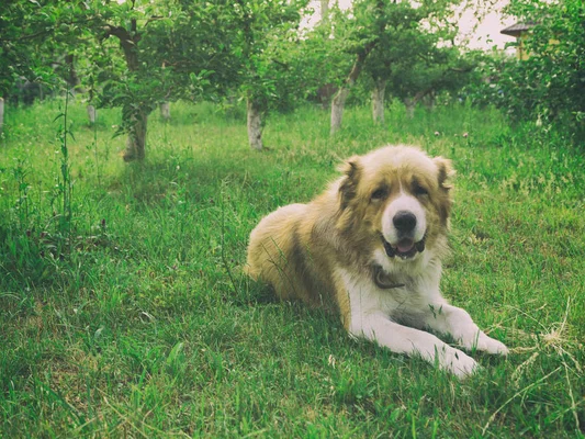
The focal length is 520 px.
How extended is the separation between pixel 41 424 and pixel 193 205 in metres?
3.28

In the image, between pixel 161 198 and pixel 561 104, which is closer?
pixel 161 198

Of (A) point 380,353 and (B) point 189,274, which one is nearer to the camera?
(A) point 380,353

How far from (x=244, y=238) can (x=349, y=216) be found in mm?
1594

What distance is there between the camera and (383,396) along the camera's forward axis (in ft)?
7.74

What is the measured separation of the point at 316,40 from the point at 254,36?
5.81ft

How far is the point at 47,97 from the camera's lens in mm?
16531

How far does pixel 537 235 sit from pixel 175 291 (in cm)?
315

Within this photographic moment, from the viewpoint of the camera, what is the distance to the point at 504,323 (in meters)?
3.11

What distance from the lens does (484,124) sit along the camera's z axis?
10.8m

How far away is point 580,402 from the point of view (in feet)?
6.77

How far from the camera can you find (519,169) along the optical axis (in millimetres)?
6374

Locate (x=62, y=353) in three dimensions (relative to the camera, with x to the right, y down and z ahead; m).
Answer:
(-1.25, 0.73, 2.84)

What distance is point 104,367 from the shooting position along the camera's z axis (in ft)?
8.82

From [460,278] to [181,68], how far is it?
4544mm

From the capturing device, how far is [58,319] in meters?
3.22

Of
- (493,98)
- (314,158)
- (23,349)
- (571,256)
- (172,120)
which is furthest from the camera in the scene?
(172,120)

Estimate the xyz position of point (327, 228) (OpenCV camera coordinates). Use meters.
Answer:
(0.23, 0.06, 3.41)

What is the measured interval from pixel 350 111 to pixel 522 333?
39.1ft

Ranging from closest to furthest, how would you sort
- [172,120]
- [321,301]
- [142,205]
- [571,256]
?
[321,301] → [571,256] → [142,205] → [172,120]

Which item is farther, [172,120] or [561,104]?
[172,120]

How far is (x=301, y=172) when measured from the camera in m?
6.80

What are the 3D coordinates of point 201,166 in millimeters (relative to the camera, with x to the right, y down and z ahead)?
(-1233, -721, 7075)
